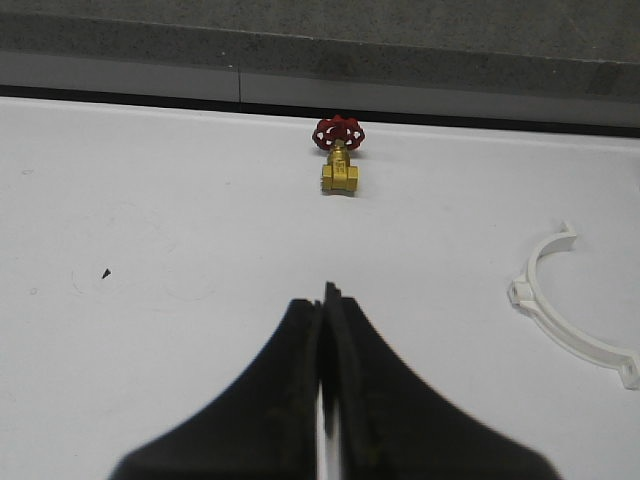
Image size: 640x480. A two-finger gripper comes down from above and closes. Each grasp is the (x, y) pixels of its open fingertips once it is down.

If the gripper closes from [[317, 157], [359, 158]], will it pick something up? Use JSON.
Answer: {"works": true}

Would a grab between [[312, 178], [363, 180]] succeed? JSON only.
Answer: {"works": true}

